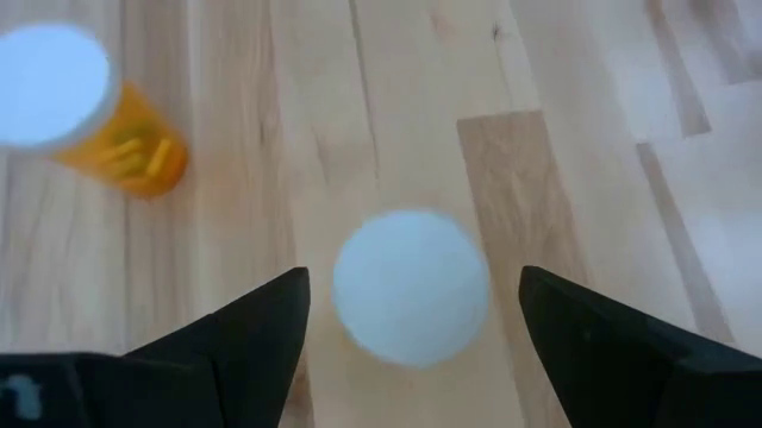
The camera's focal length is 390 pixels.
> How do I reposition the tool tip sideways and up or down so it's aimed at the white cap at pixel column 60, row 75, in inches? Tell me briefly.
Jog 4.5 inches to the left and 2.2 inches up.
> Check the distance from my fingertips to the bottle at pixel column 77, row 117. (in inches) Tell me briefly.
My estimate: 4.7 inches.
> Looking down the gripper's axis, how far ahead of the tips is the white cap at pixel column 60, row 75, in inches? Tell me briefly.
Estimated 1.4 inches.
